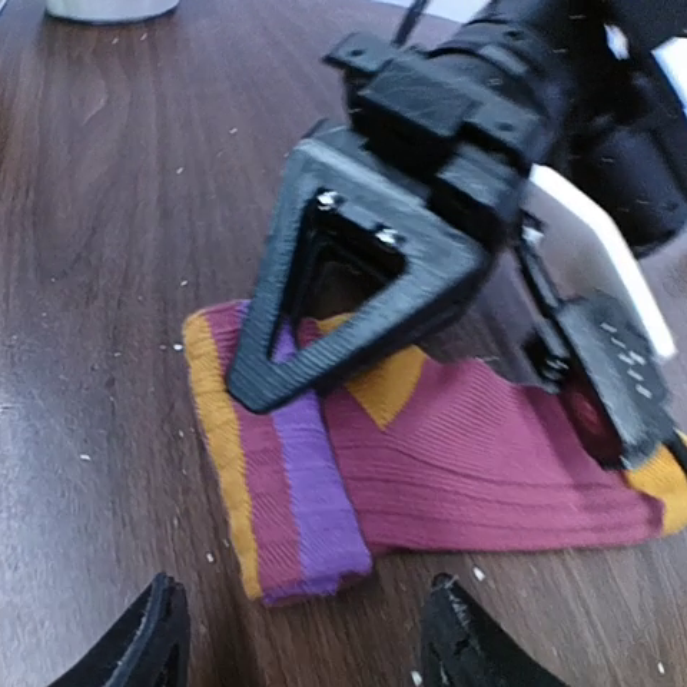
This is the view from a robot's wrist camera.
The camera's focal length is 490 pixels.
For alignment with the sock located at 424,457, is a left correction of the hand required?
=> no
what's the forward distance to the sock located at 424,457 from the fingertips along the approach axis
Use centimeters.
=> 6.7
